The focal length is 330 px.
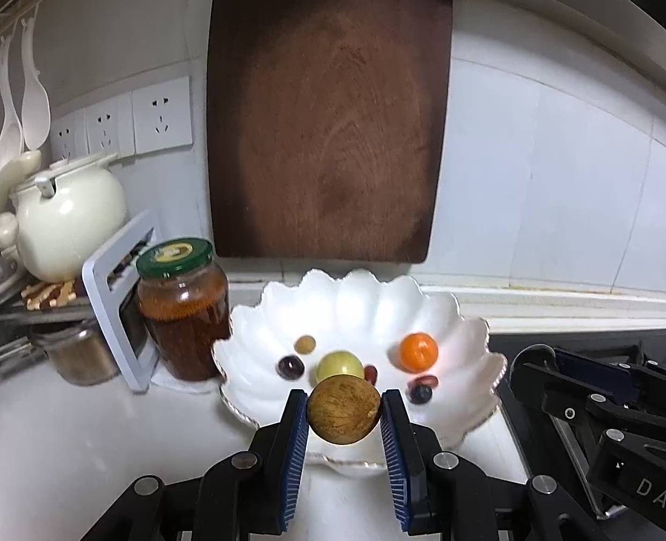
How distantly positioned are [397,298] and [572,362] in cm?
29.5

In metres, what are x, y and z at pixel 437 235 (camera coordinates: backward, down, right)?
(-0.428, -0.050, 0.140)

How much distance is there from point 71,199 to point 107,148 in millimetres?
137

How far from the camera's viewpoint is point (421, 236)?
1.282 ft

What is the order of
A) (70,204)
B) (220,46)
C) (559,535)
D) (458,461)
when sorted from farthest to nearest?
(220,46) > (70,204) > (458,461) > (559,535)

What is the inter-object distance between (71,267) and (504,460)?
49.3 centimetres

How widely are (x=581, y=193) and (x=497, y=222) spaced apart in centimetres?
15.8

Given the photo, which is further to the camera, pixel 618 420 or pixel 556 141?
pixel 556 141

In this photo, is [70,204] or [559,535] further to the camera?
[70,204]

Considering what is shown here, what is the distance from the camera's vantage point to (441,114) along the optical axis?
327 millimetres

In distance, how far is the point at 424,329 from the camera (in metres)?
0.397

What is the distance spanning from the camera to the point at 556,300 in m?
0.454

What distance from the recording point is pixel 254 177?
0.364 m

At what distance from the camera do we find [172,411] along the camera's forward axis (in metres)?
0.301

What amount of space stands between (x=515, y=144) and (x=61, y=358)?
62.7 centimetres

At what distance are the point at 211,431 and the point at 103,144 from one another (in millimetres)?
397

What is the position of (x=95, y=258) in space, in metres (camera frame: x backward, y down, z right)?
(-0.244, -0.019, -0.215)

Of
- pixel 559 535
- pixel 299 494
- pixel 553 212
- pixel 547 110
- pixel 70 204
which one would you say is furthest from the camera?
pixel 553 212

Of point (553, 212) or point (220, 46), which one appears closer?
point (220, 46)

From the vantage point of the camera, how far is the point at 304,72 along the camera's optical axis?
1.023 ft

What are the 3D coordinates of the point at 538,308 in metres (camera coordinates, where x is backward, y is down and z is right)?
(-0.461, 0.052, 0.334)

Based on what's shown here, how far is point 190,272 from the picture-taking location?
0.962 feet

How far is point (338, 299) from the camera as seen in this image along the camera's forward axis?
1.414 feet
